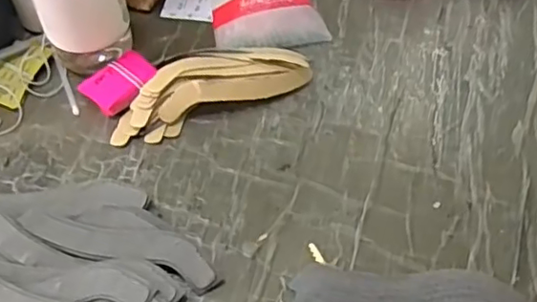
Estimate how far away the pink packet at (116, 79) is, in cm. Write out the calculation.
Opposite edges: (141, 54), (95, 104)
Actual span ≈ 6.5 cm
Apparent span = √((141 − 95)² + (104 − 54)²) = 68 px
Focal length ≈ 580 px
Distance from the camera = focal length × actual span ÷ apparent span = 580 × 6.5 ÷ 68 = 55.4 cm
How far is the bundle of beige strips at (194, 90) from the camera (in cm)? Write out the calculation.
Opposite edges: (110, 140), (309, 62)
Actual span ≈ 20.6 cm
Apparent span = √((309 − 110)² + (140 − 62)²) = 214 px
Distance from the camera = focal length × actual span ÷ apparent span = 580 × 20.6 ÷ 214 = 55.8 cm
